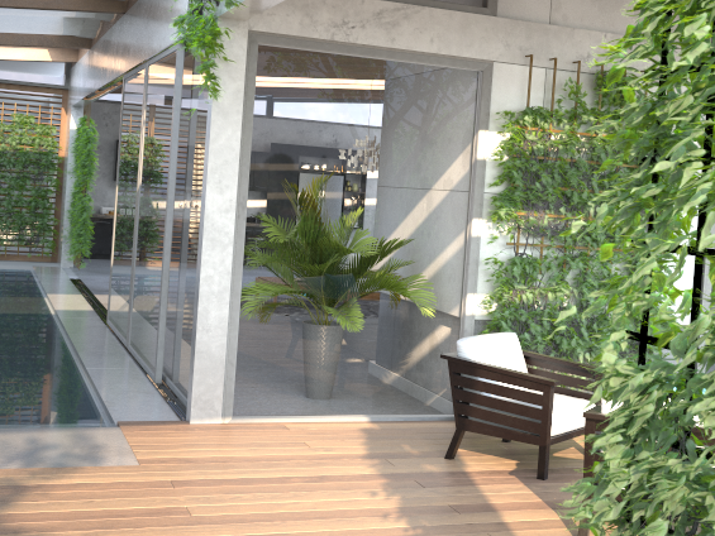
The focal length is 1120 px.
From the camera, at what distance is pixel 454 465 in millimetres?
6874

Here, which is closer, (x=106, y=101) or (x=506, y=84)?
(x=506, y=84)

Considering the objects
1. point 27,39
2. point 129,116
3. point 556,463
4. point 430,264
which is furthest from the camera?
point 27,39

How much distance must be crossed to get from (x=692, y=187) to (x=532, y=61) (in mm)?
5853

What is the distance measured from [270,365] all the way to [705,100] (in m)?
5.68

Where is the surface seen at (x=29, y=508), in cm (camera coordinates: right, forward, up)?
(-156, 557, -115)

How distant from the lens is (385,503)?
5961 millimetres

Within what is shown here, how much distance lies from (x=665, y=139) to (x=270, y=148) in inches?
210

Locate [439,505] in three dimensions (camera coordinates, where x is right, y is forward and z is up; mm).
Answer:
(439, 5999, -1257)

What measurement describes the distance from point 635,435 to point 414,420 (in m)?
5.56

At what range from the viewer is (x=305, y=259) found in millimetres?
7844

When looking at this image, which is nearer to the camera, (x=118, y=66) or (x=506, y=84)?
(x=506, y=84)

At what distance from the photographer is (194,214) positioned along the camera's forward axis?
27.7 ft

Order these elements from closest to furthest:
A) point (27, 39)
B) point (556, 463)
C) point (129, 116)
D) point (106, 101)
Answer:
point (556, 463), point (129, 116), point (27, 39), point (106, 101)

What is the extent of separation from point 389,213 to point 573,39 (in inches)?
76.6

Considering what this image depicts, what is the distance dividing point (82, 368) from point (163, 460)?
3.60 metres

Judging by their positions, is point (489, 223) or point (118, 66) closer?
point (489, 223)

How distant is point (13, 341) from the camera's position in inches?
446

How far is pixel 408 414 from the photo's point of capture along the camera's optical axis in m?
8.18

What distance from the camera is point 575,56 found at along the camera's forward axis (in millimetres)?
8300

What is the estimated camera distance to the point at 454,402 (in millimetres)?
6994

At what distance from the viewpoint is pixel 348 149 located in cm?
787

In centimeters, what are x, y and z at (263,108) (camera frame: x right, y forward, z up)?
(-63, 766, 109)
